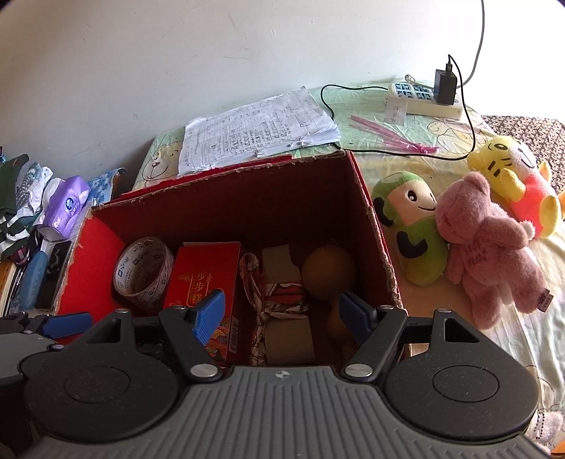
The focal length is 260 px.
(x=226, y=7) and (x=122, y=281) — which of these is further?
(x=226, y=7)

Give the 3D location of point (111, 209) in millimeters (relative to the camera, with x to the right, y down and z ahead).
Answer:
(-194, -22, 250)

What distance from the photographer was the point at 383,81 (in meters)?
0.56

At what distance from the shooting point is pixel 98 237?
0.26 m

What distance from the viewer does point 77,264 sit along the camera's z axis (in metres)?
0.21

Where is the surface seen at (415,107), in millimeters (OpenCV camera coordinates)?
(265, -245, 441)

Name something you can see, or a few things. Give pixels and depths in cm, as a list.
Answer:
- patterned tabletop (417, 141): 40.5 cm

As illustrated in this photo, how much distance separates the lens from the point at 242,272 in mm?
253

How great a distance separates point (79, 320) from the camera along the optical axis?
16.3 centimetres

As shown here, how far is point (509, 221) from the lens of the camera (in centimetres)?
16.8

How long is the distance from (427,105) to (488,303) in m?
0.40

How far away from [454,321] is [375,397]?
5.3cm

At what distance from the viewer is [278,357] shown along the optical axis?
0.720 ft

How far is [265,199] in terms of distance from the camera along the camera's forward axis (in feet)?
0.85

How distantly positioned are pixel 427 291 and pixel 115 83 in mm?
722

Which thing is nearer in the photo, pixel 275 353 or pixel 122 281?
pixel 275 353

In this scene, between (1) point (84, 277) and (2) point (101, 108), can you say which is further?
(2) point (101, 108)

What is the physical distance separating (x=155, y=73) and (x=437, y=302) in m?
0.67
